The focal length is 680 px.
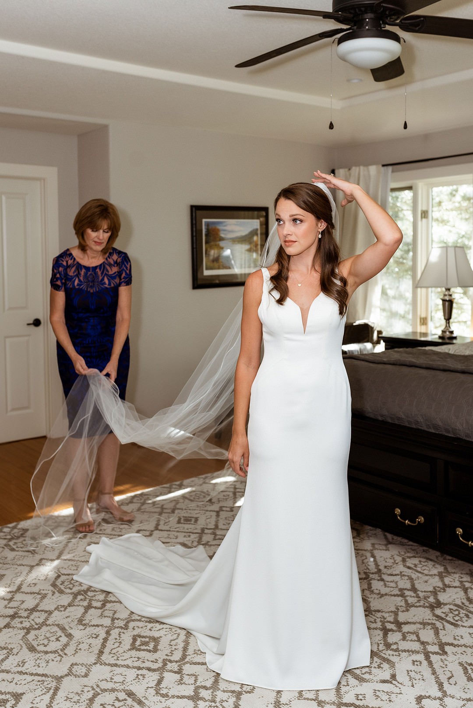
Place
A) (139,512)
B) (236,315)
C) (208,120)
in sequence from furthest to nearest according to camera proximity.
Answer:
(208,120)
(139,512)
(236,315)

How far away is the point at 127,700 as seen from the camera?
2152 mm

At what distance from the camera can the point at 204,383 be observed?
2965 mm

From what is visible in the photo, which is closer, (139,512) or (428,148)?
(139,512)

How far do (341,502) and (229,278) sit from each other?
3794mm

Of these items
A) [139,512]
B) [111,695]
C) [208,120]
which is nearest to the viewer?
[111,695]

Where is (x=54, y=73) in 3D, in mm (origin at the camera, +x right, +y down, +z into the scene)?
(-1033, -1597, 3854)

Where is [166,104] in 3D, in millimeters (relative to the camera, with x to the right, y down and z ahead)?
(-476, -1701, 4617)

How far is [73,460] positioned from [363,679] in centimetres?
177

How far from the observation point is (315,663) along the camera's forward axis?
223 centimetres

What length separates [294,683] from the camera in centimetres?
221

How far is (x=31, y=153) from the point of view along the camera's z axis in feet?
17.4

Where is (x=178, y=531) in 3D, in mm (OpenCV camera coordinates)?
(-304, 935, 3572)

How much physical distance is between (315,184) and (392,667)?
165 centimetres

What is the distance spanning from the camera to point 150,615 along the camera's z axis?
2.66 m

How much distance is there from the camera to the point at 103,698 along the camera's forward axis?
7.08 ft

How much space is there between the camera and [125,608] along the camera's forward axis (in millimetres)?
2770

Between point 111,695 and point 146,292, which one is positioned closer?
point 111,695

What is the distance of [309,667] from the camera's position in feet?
7.30

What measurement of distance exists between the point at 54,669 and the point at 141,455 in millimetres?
1291

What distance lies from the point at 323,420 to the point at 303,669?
82cm

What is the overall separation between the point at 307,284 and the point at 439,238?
4113 millimetres

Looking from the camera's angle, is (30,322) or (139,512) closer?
(139,512)
